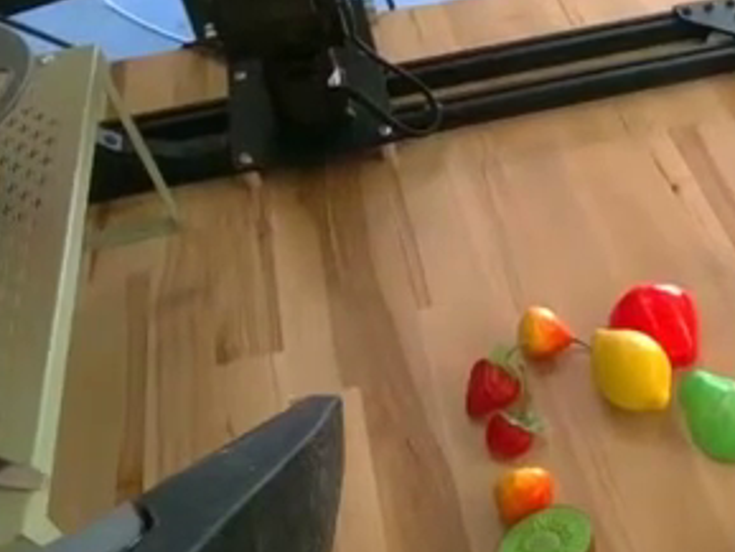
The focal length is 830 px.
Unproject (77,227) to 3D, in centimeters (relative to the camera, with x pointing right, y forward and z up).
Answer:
(-14.0, 43.4, 2.4)

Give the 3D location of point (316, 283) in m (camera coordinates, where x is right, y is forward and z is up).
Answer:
(-0.032, 0.580, -0.005)

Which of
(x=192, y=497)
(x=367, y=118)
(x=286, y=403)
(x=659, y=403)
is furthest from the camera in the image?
(x=367, y=118)

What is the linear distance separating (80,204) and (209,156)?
22.8cm

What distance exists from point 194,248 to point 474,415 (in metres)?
0.254

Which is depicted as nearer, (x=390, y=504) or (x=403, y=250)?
(x=390, y=504)

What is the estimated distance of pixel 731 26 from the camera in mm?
655

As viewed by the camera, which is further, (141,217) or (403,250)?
(141,217)

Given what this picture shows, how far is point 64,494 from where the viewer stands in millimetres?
509

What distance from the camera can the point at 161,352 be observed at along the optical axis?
1.857 feet

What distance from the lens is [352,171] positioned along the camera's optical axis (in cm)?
65.0

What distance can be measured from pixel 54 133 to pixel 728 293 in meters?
0.414

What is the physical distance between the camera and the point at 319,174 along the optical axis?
65.4cm

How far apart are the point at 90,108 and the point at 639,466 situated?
37.2 cm

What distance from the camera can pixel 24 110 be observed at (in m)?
0.501

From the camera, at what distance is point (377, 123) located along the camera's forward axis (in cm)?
64.5

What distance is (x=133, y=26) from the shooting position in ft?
7.128

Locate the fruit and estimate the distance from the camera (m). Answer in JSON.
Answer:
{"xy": [631, 367], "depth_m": 0.452}
